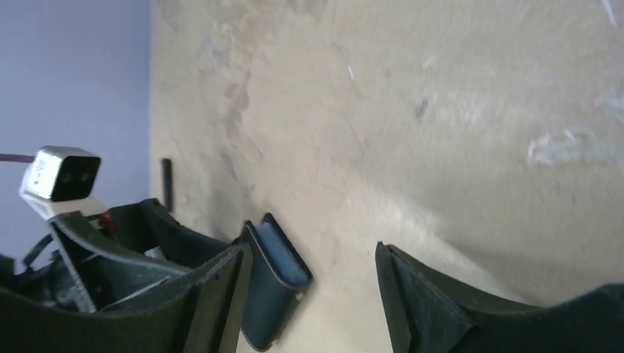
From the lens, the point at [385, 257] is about 5.1 inches away.
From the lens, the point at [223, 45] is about 12.2 inches away.
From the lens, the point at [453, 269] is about 6.1 inches away.
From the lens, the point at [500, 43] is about 5.1 inches away.
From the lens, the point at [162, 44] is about 17.4 inches away.
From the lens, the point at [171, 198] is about 18.5 inches away.
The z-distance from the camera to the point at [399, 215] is 6.9 inches.
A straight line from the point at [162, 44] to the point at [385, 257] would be 17.9 inches long.
